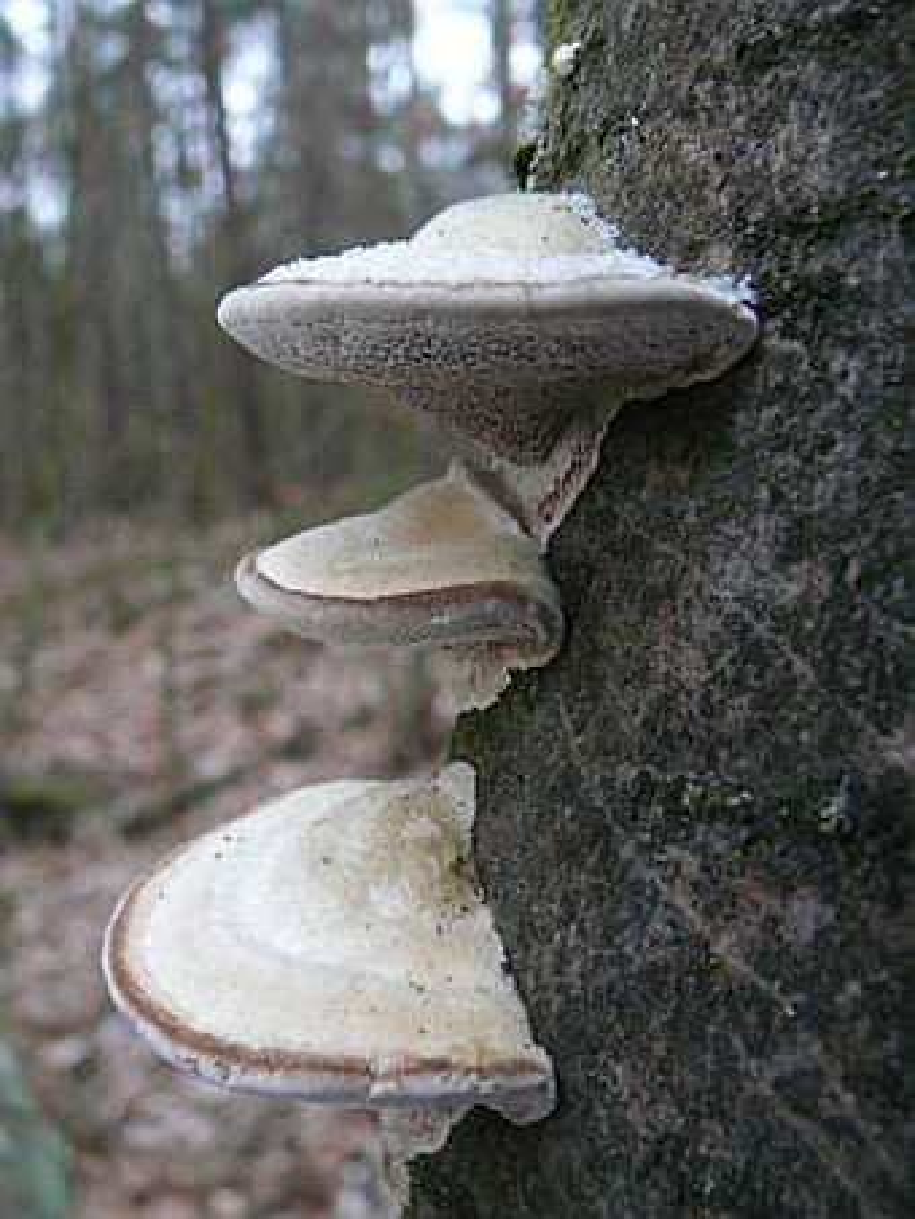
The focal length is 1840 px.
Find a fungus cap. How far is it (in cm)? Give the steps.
Position in the image: (499, 318)
Opposite edges: (219, 313), (752, 324)
Apparent size = √((752 − 219)² + (324 − 313)²) = 533 px
Physical size ≈ 10.0 cm
Depth = focal length × physical size / apparent size = 1840 × 10.0 / 533 = 34.5 cm
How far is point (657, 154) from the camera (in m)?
0.373
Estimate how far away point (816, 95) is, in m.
0.343
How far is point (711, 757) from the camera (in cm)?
34.9
